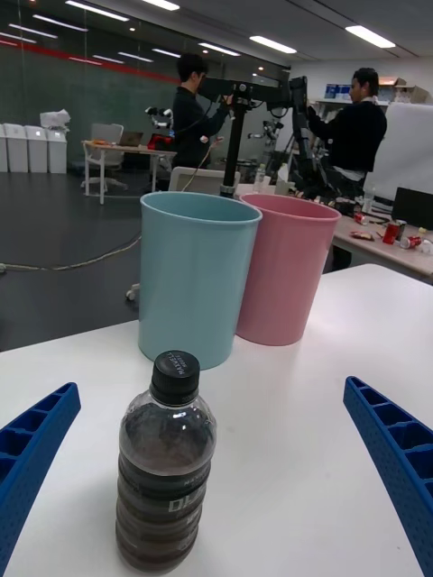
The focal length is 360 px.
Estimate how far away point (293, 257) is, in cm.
52.4
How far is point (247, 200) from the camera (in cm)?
60.6
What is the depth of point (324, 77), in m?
7.059
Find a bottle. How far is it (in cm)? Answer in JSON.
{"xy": [166, 464], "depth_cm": 22.3}
